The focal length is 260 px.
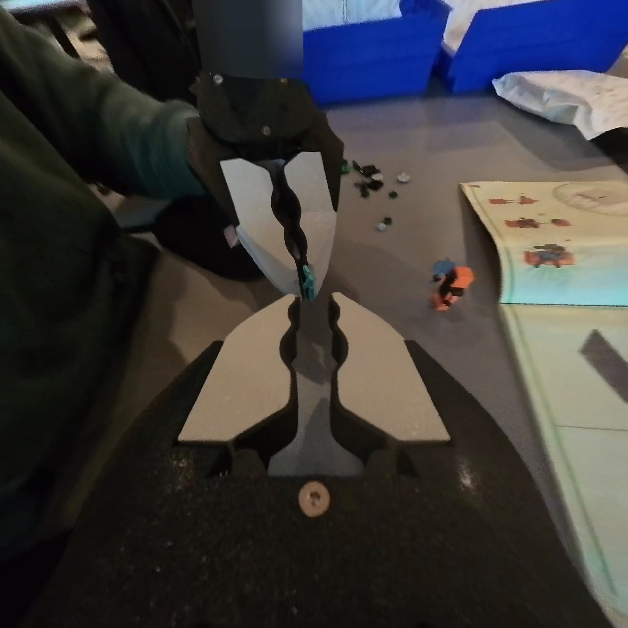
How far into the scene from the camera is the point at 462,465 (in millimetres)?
59

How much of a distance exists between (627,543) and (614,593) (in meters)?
0.027

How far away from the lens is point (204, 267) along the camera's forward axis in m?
0.292

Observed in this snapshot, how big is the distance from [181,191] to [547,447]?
1.391ft

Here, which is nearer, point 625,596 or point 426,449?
point 426,449

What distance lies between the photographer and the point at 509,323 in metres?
0.220

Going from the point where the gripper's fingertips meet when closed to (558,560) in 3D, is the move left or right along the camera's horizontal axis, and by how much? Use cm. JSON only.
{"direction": "right", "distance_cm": 4.2}

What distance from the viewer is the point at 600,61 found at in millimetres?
440

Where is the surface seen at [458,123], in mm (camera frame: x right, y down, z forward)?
(226, -298, 412)

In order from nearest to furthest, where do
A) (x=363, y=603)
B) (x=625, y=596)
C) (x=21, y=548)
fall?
1. (x=363, y=603)
2. (x=625, y=596)
3. (x=21, y=548)

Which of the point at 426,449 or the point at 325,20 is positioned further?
the point at 325,20

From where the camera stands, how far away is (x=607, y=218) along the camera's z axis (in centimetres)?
25.1

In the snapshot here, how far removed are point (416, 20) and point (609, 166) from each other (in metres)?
0.340

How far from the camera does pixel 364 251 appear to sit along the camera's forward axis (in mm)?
286

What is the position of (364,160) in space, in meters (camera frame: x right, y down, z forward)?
(0.073, -0.222, 0.381)

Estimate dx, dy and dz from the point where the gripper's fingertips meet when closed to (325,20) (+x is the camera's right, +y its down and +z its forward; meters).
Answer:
(0.022, -0.533, 0.342)

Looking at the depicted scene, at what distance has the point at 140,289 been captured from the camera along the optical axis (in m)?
0.279

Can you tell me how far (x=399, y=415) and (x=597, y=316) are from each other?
258 millimetres

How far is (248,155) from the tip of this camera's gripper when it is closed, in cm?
10.2

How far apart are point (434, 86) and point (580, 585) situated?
674 mm

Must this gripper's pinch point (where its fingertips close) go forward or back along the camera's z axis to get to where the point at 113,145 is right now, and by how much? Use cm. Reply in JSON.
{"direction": "forward", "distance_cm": 15.5}

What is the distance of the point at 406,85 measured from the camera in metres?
0.468

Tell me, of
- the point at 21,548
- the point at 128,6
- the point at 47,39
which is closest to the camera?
the point at 21,548

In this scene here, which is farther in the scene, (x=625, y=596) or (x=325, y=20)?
(x=325, y=20)

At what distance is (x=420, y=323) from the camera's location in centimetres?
23.3

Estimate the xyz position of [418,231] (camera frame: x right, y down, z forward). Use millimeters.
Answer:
(117, -92, 294)

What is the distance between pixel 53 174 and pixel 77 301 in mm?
121
